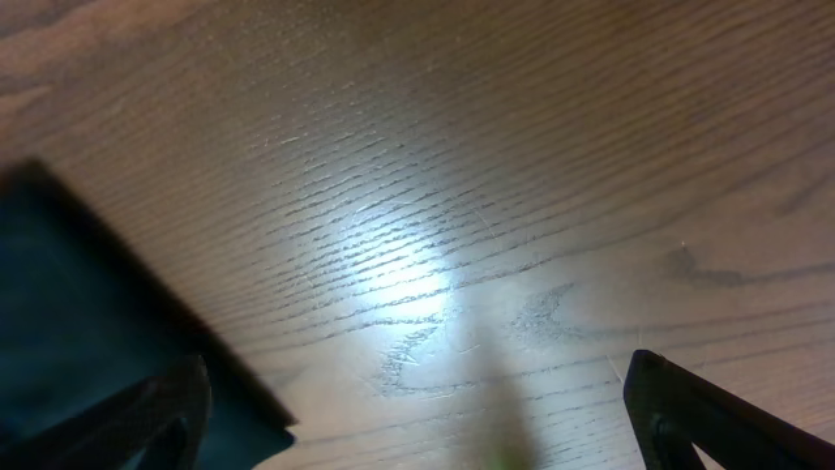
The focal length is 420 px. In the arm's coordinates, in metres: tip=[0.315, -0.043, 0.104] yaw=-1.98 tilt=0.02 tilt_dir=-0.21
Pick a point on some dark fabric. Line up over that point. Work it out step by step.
Dark fabric: pixel (97, 330)
Going straight down, the gripper lands at: (416, 209)
Offset right in the image ≈ -0.182 m
Offset up in the image ≈ -0.077 m
Image right, in the arm's axes = (cos(yaw), sin(yaw)) = (cos(-1.98), sin(-1.98)) = (-0.398, -0.917)
Image up, in the arm's axes = (-sin(yaw), cos(yaw)) = (0.917, -0.398)
Move = offset right * image right + offset up * image up = -0.182 * (-0.398, -0.917) + (-0.077) * (0.917, -0.398) = (0.002, 0.198) m
New position = tip + move = (0.315, -0.043) + (0.002, 0.198) = (0.317, 0.155) m
Distance to move = sqrt(0.002^2 + 0.198^2) = 0.198 m
Lined up before the move (within 0.02 m)? 0.198 >= 0.02, so no
